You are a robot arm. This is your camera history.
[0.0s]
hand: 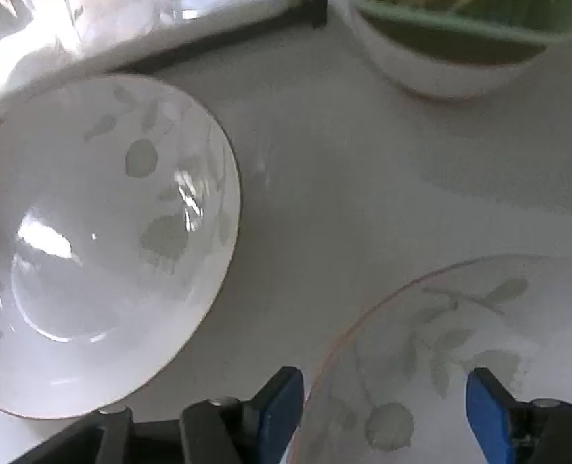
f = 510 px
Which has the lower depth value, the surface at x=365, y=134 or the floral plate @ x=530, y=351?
The floral plate @ x=530, y=351.

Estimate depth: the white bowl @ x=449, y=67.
22.0 centimeters.

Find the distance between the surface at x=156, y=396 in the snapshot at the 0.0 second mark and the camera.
22.7 centimeters.

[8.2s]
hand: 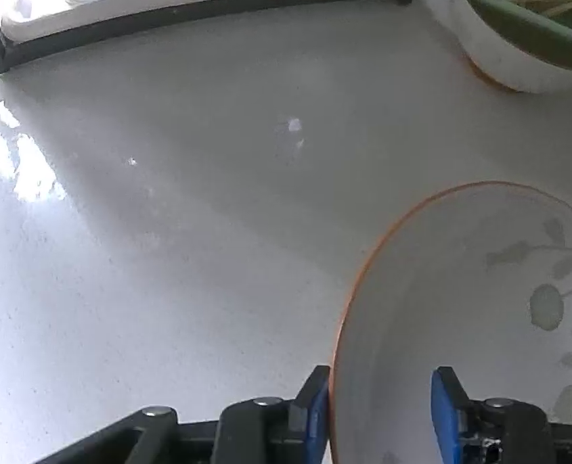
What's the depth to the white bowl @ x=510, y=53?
24.4 centimeters.

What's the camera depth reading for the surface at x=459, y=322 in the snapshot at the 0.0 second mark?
20.6 centimeters.

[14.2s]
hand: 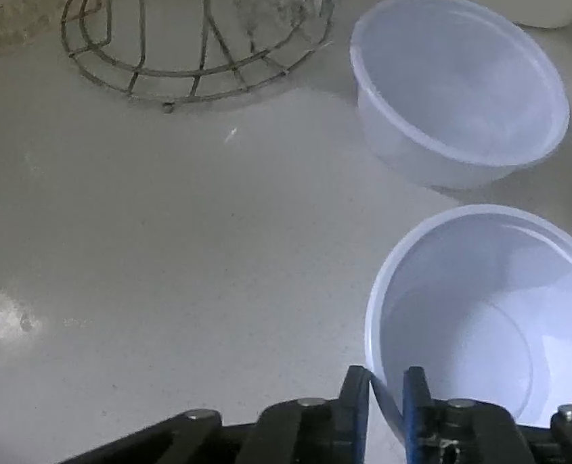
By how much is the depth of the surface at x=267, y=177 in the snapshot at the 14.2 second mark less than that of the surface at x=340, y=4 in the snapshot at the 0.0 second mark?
7.8 centimeters.

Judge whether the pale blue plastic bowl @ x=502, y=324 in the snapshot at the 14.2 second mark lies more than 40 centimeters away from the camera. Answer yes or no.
No.

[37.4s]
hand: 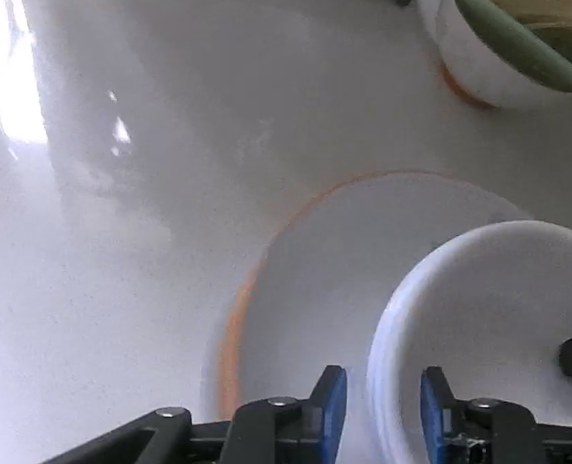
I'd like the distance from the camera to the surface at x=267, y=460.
7.9 centimeters.

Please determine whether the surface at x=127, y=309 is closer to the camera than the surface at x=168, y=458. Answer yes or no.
No.

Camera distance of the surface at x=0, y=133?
23.1 centimeters.

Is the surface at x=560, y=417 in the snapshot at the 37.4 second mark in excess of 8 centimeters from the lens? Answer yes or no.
Yes.

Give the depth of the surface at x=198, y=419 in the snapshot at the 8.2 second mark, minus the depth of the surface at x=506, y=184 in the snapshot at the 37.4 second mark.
-8.9 centimeters.

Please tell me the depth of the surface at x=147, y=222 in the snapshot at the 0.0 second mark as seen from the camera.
26.5 centimeters.

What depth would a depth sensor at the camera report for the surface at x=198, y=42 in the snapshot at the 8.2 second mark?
30.2 centimeters.

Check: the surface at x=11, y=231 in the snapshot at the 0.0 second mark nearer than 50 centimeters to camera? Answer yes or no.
Yes.

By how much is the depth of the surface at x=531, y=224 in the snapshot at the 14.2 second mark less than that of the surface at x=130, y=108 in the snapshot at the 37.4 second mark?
6.8 centimeters.

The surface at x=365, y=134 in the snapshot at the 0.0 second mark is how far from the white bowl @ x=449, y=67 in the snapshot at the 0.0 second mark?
7.1 centimeters.

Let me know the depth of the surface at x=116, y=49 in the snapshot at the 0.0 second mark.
29.9 centimeters.

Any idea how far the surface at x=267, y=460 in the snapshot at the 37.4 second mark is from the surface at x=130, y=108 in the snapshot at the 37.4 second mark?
22.0 centimeters.

